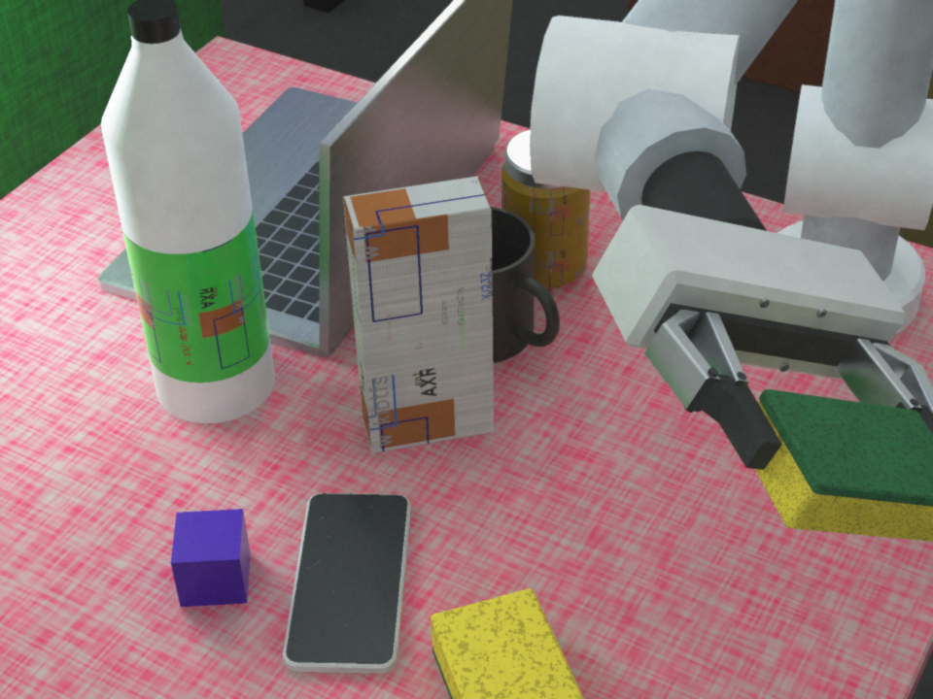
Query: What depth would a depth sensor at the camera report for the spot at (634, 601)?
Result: 1004 mm
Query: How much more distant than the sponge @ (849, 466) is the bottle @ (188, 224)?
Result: 367 mm
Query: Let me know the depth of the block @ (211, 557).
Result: 982 mm
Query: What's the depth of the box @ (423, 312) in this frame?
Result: 1033 mm
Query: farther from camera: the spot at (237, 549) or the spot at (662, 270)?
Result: the spot at (237, 549)
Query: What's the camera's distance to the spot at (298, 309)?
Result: 1208 mm
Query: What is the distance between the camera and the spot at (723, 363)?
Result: 683 mm
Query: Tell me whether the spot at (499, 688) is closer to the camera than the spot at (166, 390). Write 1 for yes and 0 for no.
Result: 1
